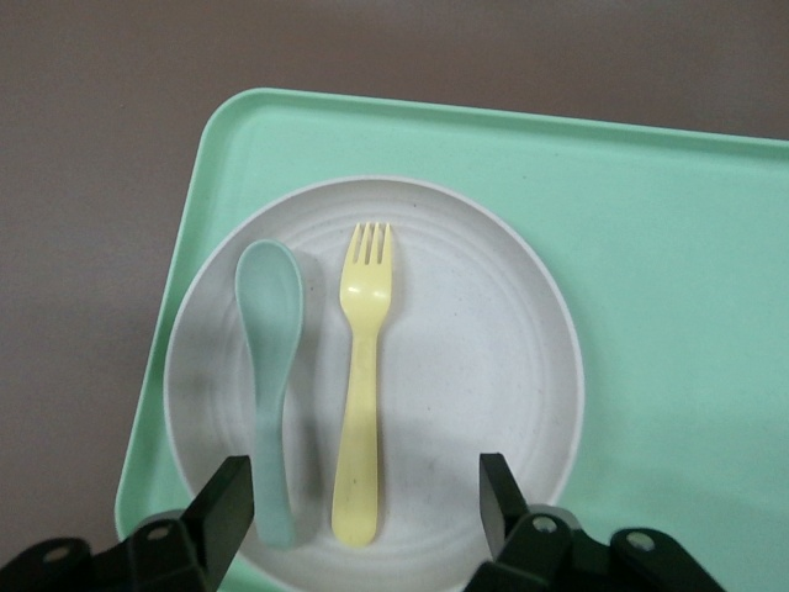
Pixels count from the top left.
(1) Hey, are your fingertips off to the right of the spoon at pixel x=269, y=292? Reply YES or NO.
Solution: YES.
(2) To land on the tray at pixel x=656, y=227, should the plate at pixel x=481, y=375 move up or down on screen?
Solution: Up.
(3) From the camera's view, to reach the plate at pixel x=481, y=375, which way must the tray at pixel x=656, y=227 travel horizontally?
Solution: Left.
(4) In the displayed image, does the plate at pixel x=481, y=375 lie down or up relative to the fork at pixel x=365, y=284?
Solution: Down.
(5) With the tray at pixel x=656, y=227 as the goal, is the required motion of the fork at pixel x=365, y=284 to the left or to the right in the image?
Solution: Right.
